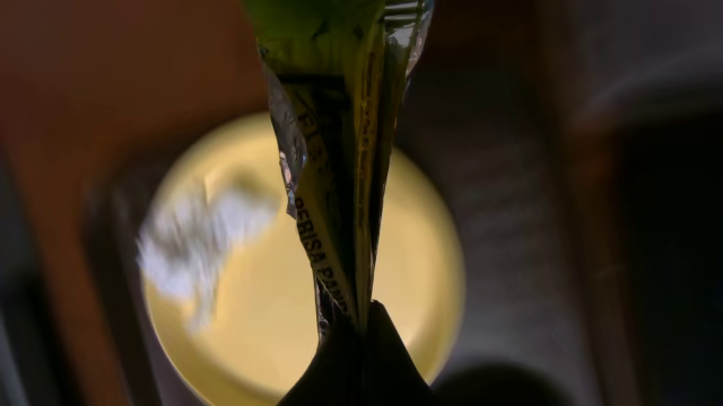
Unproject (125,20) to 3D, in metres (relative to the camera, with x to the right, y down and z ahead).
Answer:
(-0.155, -0.120, 0.242)

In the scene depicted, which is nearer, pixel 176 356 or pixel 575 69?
pixel 575 69

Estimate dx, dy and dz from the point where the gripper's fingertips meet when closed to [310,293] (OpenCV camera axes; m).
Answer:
(-0.030, 0.023, 0.132)

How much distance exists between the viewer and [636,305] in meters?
0.203

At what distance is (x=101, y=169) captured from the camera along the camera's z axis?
10.00 inches

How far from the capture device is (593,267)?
0.668 ft

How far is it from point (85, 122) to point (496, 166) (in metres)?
0.275

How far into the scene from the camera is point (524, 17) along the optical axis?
0.655 feet

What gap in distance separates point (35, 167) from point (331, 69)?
29.3 centimetres

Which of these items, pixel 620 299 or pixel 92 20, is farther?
pixel 92 20

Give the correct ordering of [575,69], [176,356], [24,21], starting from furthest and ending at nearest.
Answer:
[24,21] → [176,356] → [575,69]

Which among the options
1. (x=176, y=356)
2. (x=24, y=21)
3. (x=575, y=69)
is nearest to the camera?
(x=575, y=69)

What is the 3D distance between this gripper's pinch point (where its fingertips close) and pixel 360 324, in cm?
1.7

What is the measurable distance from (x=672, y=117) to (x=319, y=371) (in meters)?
0.225

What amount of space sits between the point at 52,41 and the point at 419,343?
0.318 metres

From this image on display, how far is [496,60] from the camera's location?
204 mm

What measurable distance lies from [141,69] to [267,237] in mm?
142

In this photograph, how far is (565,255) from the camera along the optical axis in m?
0.206

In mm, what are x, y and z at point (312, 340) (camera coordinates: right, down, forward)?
(-29, 88, 230)

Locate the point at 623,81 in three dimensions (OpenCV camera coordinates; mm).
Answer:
(139, -63, 190)

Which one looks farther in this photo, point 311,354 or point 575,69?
point 311,354

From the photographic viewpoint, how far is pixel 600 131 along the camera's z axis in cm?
19.8

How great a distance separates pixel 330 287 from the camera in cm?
8.6

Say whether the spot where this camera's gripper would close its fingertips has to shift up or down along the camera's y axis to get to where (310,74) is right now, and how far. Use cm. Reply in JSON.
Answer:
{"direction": "up", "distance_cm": 6.3}

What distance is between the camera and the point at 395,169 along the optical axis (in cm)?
21.4

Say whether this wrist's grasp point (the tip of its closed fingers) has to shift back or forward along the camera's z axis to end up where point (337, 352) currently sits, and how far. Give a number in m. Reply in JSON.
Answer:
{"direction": "back", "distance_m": 0.022}

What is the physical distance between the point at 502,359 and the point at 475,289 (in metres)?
0.045
